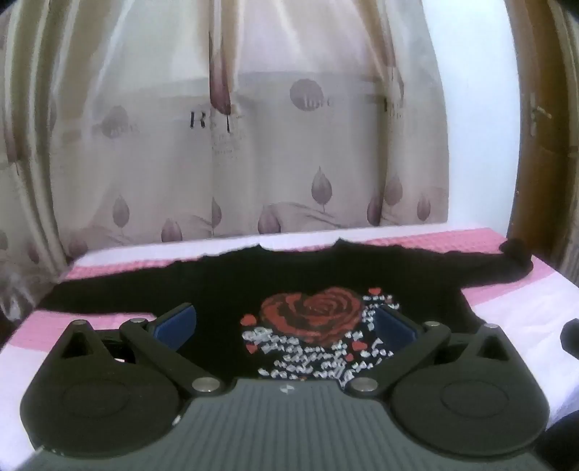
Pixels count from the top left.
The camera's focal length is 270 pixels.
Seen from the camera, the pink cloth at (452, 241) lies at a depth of 59.9 cm.
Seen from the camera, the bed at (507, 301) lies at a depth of 35.3 cm.
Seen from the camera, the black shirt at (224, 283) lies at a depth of 46.1 cm.
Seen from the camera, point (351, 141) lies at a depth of 61.6 cm.
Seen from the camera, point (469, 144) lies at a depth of 66.6 cm.
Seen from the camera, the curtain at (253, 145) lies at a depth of 58.8 cm.
